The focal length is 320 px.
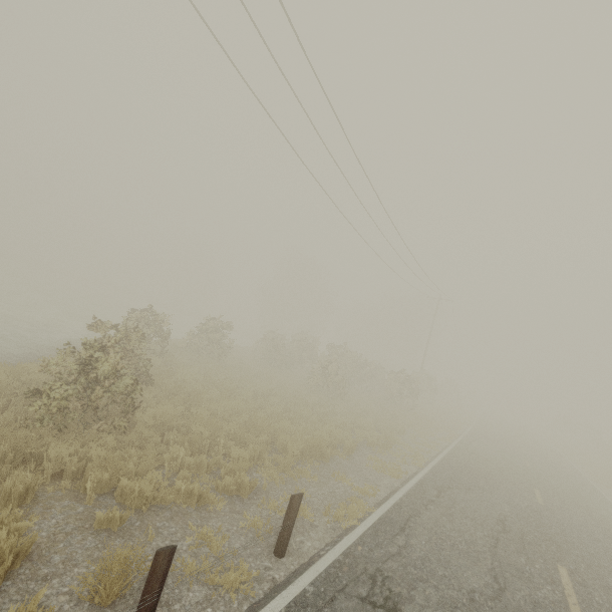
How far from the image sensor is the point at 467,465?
13978mm

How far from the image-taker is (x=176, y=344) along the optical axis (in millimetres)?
19555

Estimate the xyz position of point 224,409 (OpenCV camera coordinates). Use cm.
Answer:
(-286, 367, 1121)

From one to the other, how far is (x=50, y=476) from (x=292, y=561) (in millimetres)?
4475

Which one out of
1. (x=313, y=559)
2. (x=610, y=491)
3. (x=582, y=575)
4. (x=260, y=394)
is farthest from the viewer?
(x=610, y=491)

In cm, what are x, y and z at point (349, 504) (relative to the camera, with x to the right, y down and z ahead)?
(104, 478, 766)

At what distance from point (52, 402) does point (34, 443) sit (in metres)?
0.76

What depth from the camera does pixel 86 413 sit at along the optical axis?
7.62m

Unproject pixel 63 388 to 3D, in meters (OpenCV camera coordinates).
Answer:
(-4.89, 1.69, 6.49)

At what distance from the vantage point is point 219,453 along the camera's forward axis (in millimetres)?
8125

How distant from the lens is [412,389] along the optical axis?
24952mm

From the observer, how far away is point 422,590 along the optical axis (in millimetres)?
5101

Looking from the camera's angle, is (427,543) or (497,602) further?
(427,543)

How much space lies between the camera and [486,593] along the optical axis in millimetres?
5469

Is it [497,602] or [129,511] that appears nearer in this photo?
[129,511]

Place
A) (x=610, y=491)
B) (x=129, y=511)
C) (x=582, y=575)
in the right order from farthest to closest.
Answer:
(x=610, y=491) > (x=582, y=575) > (x=129, y=511)

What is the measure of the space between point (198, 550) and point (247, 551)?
782 millimetres

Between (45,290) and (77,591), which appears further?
(45,290)

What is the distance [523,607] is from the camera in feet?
17.7

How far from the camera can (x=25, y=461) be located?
5.87 meters

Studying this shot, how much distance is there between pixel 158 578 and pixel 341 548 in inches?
140
